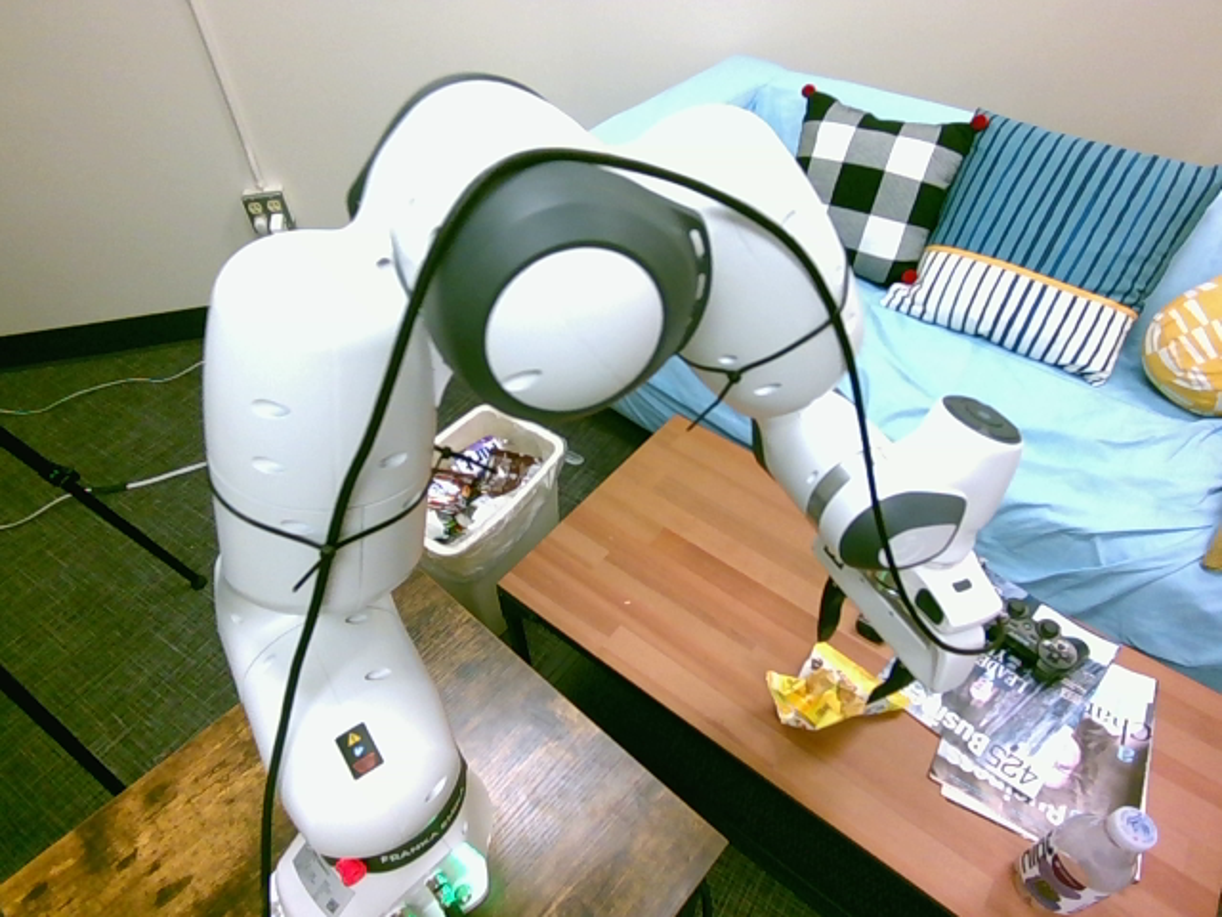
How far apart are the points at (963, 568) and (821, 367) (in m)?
0.342
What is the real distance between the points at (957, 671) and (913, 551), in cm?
15.1
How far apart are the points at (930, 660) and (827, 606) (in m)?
0.149
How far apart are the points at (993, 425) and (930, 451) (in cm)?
5.5
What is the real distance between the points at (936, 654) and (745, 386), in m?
0.387
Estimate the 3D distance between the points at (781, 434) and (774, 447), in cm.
1.4
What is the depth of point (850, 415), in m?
0.625
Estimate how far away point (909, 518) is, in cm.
55.7
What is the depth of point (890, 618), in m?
0.711
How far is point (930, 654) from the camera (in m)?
0.670
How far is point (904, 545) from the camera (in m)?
0.576
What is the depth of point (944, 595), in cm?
63.8
